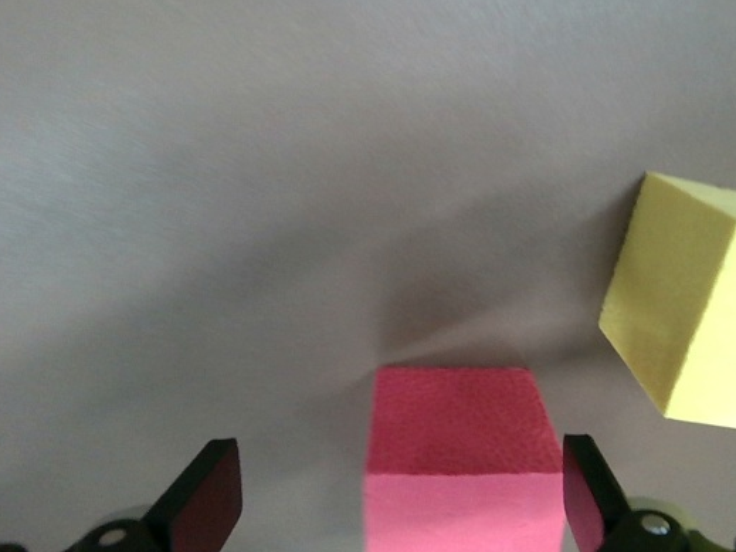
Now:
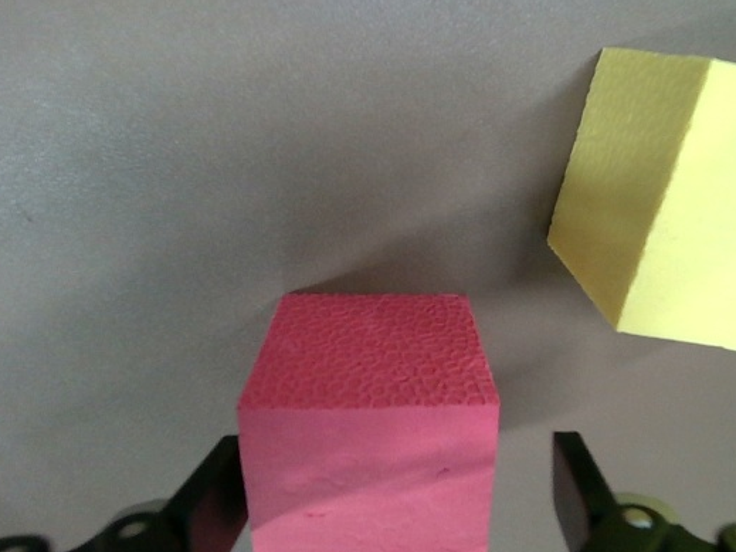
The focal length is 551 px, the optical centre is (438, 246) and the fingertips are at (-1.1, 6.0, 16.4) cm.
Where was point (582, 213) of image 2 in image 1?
[631, 313]
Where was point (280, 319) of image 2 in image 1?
[380, 392]
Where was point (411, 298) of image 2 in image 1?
[484, 372]
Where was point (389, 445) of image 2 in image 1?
[481, 504]
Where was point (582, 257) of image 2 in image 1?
[632, 350]
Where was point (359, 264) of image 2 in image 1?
[440, 343]
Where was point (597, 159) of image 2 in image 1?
[643, 268]
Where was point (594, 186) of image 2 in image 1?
[642, 292]
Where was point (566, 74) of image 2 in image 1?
[615, 192]
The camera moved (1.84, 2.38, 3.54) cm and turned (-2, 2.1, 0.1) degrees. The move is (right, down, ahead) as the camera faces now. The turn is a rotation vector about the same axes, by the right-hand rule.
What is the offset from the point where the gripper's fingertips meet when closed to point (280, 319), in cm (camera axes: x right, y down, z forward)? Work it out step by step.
Match in image 1: (380, 392)
Lens distortion: small
Corrected for the turn = (380, 392) rotated by (2, -2.1, -0.1) degrees = (360, 372)
Parallax in x = 360 - 280 = 80 px
Pixels from centre = 360 - 438 = -78 px
Depth = (focal length * move right - pixels from centre * move ahead) / parallax = (551 * 1.84 - (-78) * 3.54) / 80 = (1013.84 - (-276.12)) / 80 = 1289.96 / 80 = 16.1 cm
Right of the camera = (x - centre x) * depth / focal length = (280 - 438) * 16.1 / 551 = -4.6 cm
Down from the camera = (y - centre y) * depth / focal length = (319 - 246) * 16.1 / 551 = 2.1 cm
Offset = (right, down, depth) - fingertips = (-4.6, 2.1, 16.1) - (-1.1, 6.0, 16.4) = (-3.5, -3.9, -0.3) cm
Would closing now pinch that exact spot? no
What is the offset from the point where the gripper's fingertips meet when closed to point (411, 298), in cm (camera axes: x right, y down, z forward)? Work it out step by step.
Match in image 1: (484, 372)
Lens distortion: small
Corrected for the turn = (484, 372) rotated by (2, -2.1, -0.1) degrees = (464, 352)
Parallax in y = 352 - 298 = 54 px
Pixels from centre = 352 - 246 = 106 px
Depth = (focal length * move down - pixels from centre * move ahead) / parallax = (551 * 2.38 - 106 * 3.54) / 54 = (1311.38 - 375.24) / 54 = 936.14 / 54 = 17.3 cm
Right of the camera = (x - centre x) * depth / focal length = (411 - 438) * 17.3 / 551 = -0.8 cm
Down from the camera = (y - centre y) * depth / focal length = (298 - 246) * 17.3 / 551 = 1.6 cm
Offset = (right, down, depth) - fingertips = (-0.8, 1.6, 17.3) - (-1.1, 6.0, 16.4) = (0.3, -4.4, 0.9) cm
Would closing now pinch that exact spot? no
